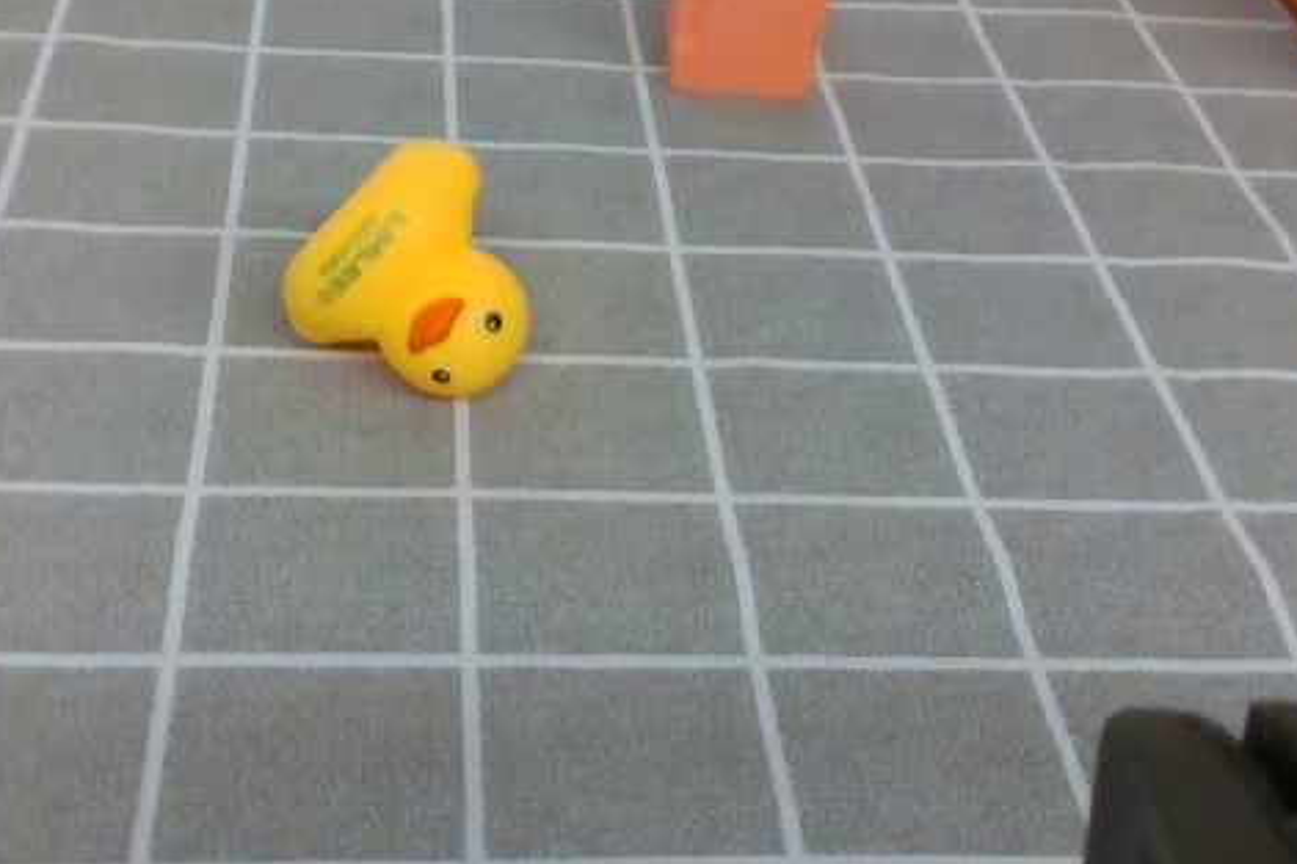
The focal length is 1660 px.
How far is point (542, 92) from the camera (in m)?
0.424
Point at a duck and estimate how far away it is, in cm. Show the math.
Pixel: (395, 277)
Opposite edges: (343, 205), (514, 366)
Apparent size = √((514 - 343)² + (366 - 205)²) = 235 px
Real size ≈ 4.4 cm
Distance = focal length × real size / apparent size = 1660 × 4.4 / 235 = 31.1 cm
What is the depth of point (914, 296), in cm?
37.2
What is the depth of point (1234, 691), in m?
0.291
